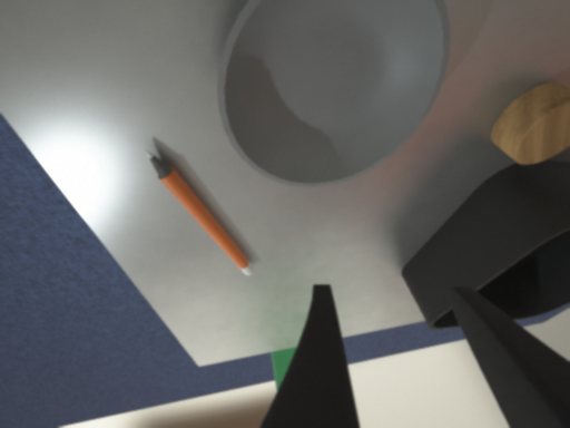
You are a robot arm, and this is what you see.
Relative to the camera, the cylinder at pixel (534,124) sits at a depth of 17.1cm.
The distance between the lens and the spot at pixel (503,138) is 19.1cm.
The spot at pixel (311,21) sits 12.6cm from the camera.
